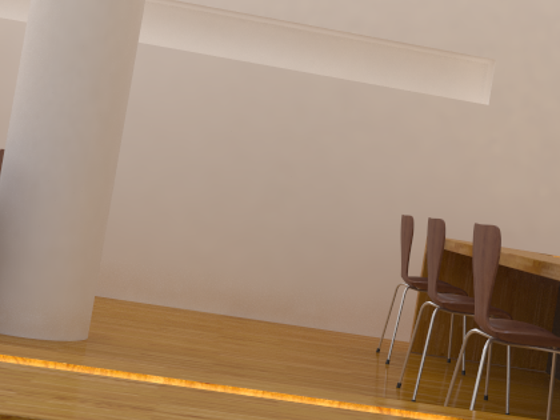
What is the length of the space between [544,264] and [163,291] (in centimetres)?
326

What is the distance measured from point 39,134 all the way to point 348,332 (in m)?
2.52

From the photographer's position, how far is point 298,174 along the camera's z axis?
6.53 metres

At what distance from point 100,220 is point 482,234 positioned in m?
1.80

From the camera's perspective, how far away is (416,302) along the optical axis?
19.9 feet

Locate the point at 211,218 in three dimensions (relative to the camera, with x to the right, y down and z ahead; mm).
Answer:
(-367, 43, 6525)

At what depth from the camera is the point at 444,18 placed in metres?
6.54

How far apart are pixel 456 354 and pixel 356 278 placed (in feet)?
2.58

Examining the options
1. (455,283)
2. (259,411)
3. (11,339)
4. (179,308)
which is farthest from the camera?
(179,308)

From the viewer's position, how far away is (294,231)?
654 cm

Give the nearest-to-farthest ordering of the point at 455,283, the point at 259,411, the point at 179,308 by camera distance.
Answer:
1. the point at 259,411
2. the point at 455,283
3. the point at 179,308

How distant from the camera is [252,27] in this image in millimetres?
6736

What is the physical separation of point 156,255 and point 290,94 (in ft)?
3.72

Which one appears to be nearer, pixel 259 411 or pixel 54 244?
pixel 259 411

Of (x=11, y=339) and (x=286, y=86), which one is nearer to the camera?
(x=11, y=339)

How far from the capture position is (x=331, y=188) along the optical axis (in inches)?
257

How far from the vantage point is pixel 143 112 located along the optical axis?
651cm

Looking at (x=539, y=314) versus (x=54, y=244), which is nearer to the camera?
(x=54, y=244)

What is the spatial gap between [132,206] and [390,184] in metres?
1.40

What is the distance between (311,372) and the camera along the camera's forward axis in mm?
4790

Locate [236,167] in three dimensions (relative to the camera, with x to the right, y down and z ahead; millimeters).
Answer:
(-231, -233, 6523)

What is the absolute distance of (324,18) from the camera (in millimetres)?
6527

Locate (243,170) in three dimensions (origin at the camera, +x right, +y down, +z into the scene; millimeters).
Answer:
(-196, -219, 6524)
